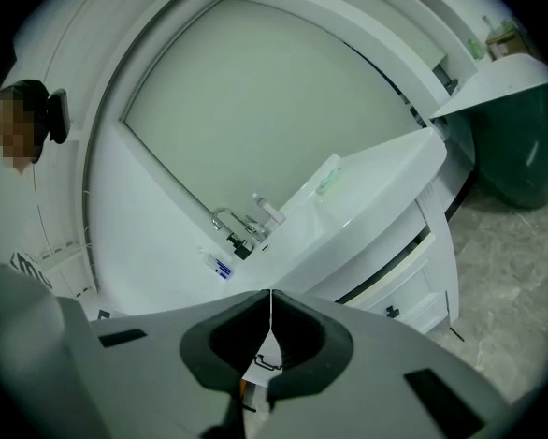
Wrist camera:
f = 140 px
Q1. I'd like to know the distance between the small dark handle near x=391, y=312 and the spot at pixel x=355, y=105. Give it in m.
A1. 0.996 meters

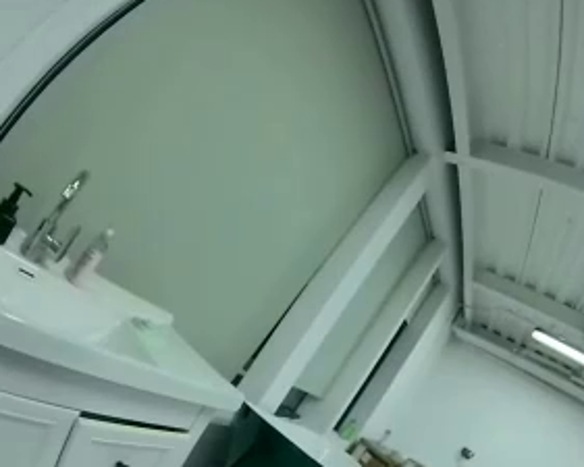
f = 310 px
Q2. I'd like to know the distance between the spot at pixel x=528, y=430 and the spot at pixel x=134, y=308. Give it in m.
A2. 4.405 meters

